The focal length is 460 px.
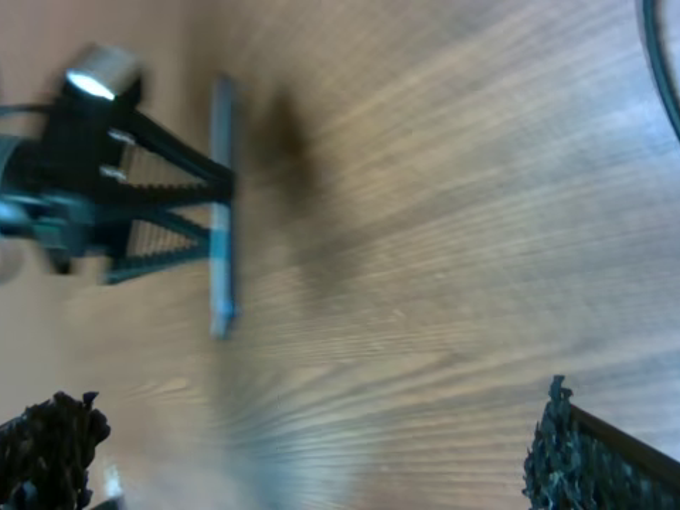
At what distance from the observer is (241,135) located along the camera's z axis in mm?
372

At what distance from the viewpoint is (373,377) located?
0.328 meters

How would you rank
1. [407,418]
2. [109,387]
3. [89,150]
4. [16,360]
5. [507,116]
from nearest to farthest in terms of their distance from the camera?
[89,150]
[507,116]
[407,418]
[109,387]
[16,360]

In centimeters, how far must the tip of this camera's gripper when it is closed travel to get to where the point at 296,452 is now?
34.8

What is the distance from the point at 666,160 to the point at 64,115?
0.268 meters

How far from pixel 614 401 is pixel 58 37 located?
2.375 feet

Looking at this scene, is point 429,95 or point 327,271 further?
point 327,271

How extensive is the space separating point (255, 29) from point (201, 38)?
7.3 centimetres

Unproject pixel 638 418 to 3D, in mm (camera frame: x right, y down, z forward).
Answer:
(138, 76, 218)

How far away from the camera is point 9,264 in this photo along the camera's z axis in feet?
2.687

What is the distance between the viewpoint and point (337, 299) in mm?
335

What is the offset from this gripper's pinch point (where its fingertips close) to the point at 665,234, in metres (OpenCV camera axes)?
(0.140, -0.043, 0.102)

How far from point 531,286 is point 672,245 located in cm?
6.2

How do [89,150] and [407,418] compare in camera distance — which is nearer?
[89,150]

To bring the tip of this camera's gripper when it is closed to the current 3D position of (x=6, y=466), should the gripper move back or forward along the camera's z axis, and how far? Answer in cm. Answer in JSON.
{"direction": "back", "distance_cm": 2.8}

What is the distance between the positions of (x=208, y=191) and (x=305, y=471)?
0.932 ft

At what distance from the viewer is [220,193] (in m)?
0.243

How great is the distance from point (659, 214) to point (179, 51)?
38.8 centimetres

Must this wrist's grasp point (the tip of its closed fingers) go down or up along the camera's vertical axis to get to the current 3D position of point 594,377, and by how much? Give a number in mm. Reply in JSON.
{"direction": "down", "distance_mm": 25}

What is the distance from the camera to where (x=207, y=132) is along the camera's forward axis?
40.2 centimetres

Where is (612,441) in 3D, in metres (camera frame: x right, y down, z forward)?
(0.044, 0.030, 0.076)

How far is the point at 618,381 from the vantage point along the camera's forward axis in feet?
0.724

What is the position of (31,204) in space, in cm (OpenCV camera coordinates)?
(-14.8, -2.4, 21.2)

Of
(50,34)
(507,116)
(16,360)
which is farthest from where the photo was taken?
(16,360)

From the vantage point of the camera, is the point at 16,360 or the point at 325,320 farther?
the point at 16,360

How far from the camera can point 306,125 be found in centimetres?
32.0

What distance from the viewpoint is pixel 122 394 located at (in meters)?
0.707
